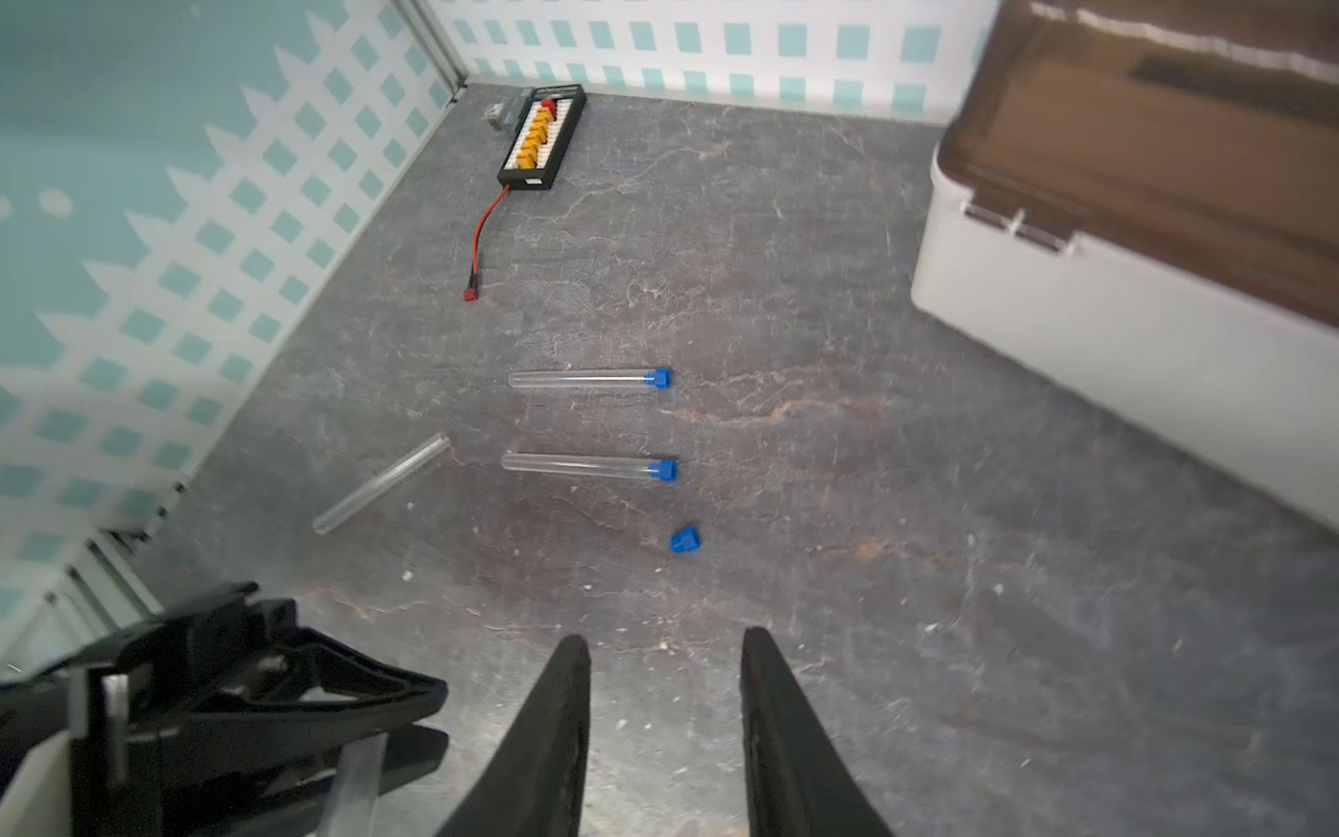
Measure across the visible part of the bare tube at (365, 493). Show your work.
Real size ≈ 15.4 cm
Opposite edges: (314, 530), (445, 438)
Size in the image = √((445 - 314)² + (530 - 438)²) = 160 px
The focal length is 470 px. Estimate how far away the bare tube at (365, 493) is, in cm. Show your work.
Depth = focal length · real size / size in the image = 470 · 15.4 / 160 = 45.2 cm
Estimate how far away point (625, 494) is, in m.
0.388
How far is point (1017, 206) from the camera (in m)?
0.245
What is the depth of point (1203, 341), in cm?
23.7
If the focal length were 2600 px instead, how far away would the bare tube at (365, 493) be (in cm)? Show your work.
Depth = focal length · real size / size in the image = 2600 · 15.4 / 160 = 250.2 cm
